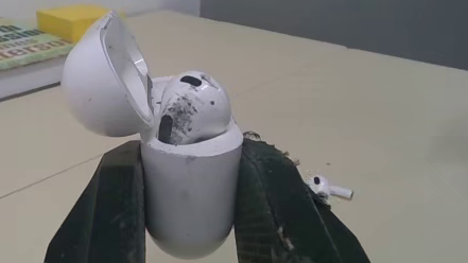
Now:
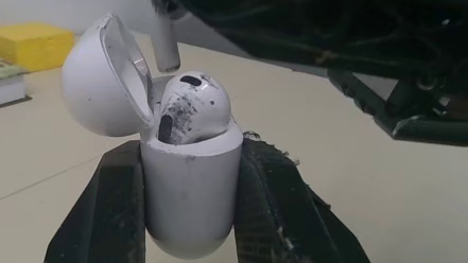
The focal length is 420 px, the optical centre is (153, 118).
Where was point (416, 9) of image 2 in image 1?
moved
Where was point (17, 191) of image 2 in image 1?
[92, 157]
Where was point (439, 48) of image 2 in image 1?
moved
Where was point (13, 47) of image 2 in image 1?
[70, 27]
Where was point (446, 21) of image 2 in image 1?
moved
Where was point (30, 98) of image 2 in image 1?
hidden
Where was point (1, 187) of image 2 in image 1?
[77, 153]
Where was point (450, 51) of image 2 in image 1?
out of view
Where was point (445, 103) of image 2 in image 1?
out of view
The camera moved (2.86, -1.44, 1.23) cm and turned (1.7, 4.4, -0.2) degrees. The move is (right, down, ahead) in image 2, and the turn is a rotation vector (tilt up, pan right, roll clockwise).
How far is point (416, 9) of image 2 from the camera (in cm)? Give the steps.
Match in image 1: it moved, so can't triangulate
Estimated depth ≈ 7.5 cm
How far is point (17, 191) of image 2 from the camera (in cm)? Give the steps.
Match in image 1: (92, 157)
Lens distortion: small
With the camera's turn undone = (92, 157) rotated by (-1.7, -4.4, 0.2) degrees = (58, 170)
Disparity in x = 58 - 17 = 41 px
Pixels from centre = 58 - 153 = -95 px
Depth = (focal length · move right - pixels from centre · move ahead) / disparity = (420 · 2.86 - (-95) · 1.23) / 41 = (1201.2 - (-116.85)) / 41 = 1318.05 / 41 = 32.1 cm
